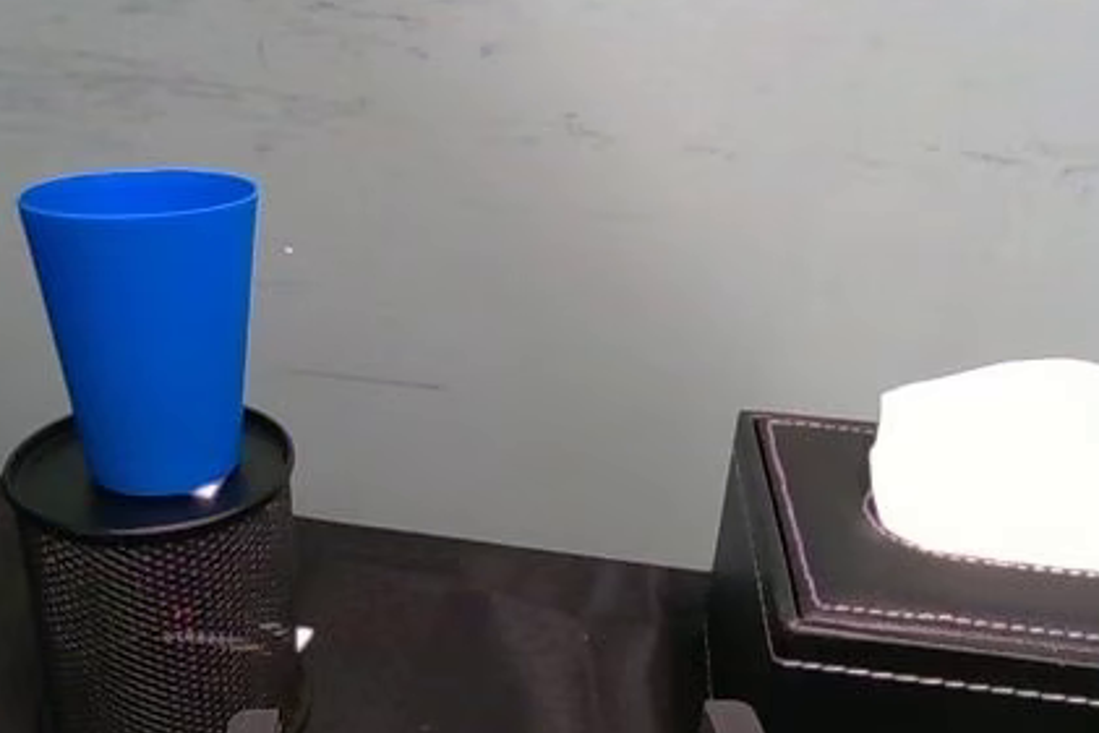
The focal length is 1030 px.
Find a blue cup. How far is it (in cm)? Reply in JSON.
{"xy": [142, 251], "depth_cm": 25.0}
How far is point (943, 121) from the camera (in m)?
0.573
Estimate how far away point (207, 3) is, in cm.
65.0
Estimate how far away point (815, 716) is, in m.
0.250
